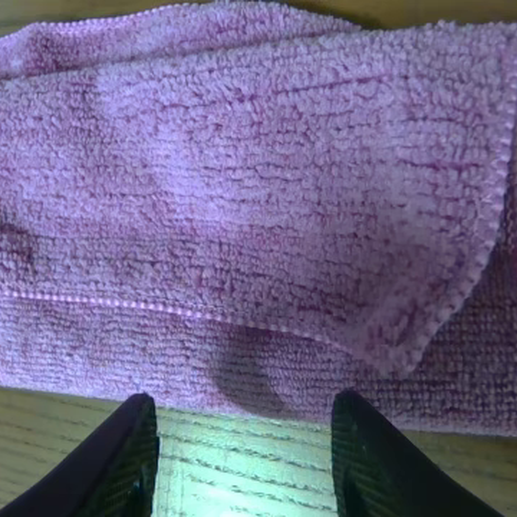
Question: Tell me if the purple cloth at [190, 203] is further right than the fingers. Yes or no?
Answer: no

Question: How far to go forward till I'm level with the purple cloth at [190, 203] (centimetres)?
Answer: 3.8

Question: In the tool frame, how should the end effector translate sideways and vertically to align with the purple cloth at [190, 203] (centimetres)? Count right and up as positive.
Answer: (-1.2, 3.5)

